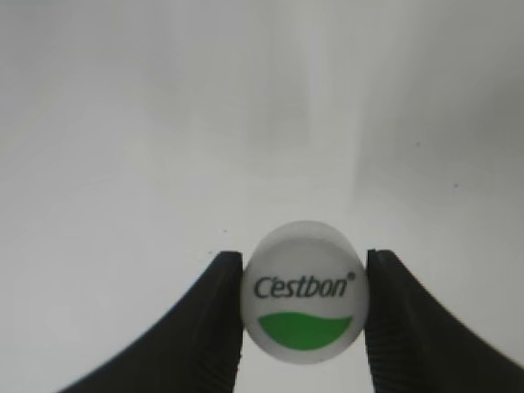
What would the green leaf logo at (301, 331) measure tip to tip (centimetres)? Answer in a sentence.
The real-world length of the green leaf logo at (301, 331) comes to approximately 1.7 centimetres.

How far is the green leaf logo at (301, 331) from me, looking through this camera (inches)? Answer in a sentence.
The camera sees the green leaf logo at (301, 331) at a depth of 4.2 inches.

